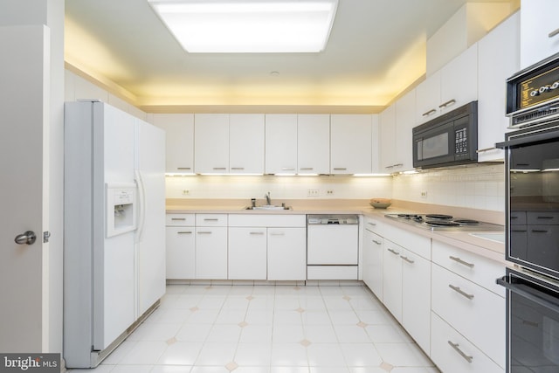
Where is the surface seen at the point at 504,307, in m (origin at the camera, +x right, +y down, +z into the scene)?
(0.98, 0.53, 1.11)

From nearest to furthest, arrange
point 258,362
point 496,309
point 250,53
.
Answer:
point 496,309, point 258,362, point 250,53

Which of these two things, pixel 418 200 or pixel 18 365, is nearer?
pixel 18 365

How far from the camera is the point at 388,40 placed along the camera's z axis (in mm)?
2299

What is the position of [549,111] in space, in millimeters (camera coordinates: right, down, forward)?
(856, -238, 806)

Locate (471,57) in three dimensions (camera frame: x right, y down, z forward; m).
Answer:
(1.25, -0.84, 1.66)

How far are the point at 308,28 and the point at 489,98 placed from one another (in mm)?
1329

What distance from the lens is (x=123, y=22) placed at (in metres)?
2.05

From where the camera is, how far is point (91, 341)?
1.70m

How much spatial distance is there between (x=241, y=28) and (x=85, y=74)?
5.60 ft

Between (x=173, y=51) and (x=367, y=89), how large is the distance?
2398 millimetres

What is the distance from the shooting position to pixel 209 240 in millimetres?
3107

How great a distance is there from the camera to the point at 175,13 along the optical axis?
1.81 meters

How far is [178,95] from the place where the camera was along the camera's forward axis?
3609mm

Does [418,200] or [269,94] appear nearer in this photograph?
[418,200]

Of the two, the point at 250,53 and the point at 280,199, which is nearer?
the point at 250,53

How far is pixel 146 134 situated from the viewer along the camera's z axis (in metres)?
2.24

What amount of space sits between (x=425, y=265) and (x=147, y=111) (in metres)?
3.70

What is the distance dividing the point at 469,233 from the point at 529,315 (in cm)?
71

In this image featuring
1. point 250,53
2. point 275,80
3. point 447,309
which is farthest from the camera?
point 275,80

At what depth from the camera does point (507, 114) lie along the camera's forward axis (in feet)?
3.13

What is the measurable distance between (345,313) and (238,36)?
268 cm

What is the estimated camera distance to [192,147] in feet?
11.1
